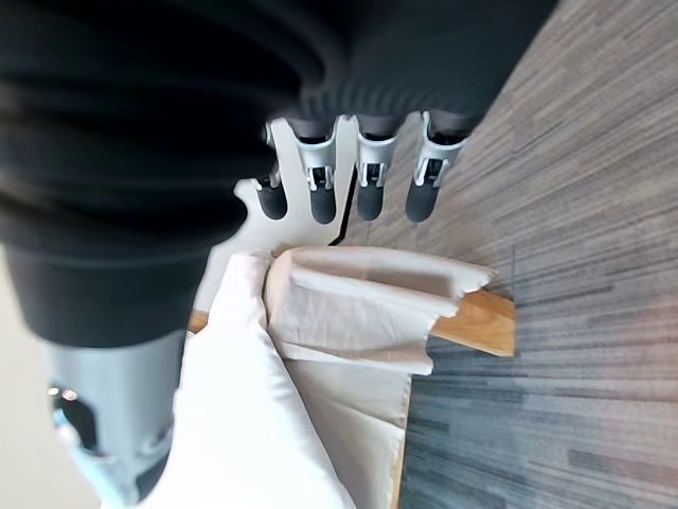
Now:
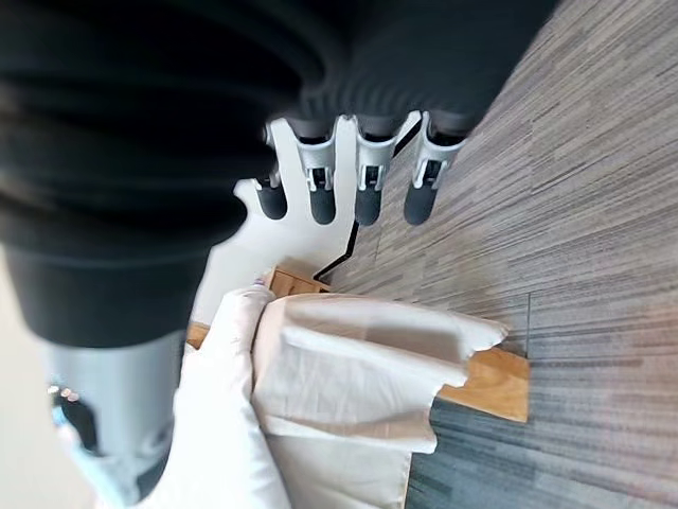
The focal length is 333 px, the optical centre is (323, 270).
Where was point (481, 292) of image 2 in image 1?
[469, 251]
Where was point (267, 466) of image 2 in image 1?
[286, 380]
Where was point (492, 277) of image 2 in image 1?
[479, 236]
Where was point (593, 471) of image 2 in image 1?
[574, 387]
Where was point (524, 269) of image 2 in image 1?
[509, 223]
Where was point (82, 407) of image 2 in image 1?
on the gripper
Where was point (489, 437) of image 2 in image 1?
[481, 374]
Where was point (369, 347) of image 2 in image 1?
[370, 285]
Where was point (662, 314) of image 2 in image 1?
[630, 244]
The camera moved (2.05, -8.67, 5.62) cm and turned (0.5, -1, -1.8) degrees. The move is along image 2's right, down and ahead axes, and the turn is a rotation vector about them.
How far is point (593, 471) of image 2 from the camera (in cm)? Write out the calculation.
In image 1: (574, 387)
Lens distortion: small
Corrected for the turn = (574, 387) rotated by (-0.5, 1, 1.8) degrees = (580, 400)
Shift in y = 400 − 471 = -71 px
Pixels from centre = 400 − 270 = 130 px
Depth = (focal length × move down − pixels from centre × move ahead) ÷ shift = (333 × (-8.67) − 130 × 5.62) ÷ (-71) = (-2887.11 − 730.6) ÷ (-71) = -3617.71 ÷ (-71) = 51.0 cm
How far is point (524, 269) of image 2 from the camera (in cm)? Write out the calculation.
In image 1: (509, 223)
Lens distortion: small
Corrected for the turn = (509, 223) rotated by (-0.5, 1, 1.8) degrees = (518, 232)
Shift in y = 232 − 269 = -37 px
Pixels from centre = 232 − 270 = -38 px
Depth = (focal length × move down − pixels from centre × move ahead) ÷ shift = (333 × (-8.67) − (-38) × 5.62) ÷ (-37) = (-2887.11 − (-213.56)) ÷ (-37) = -2673.55 ÷ (-37) = 72.3 cm
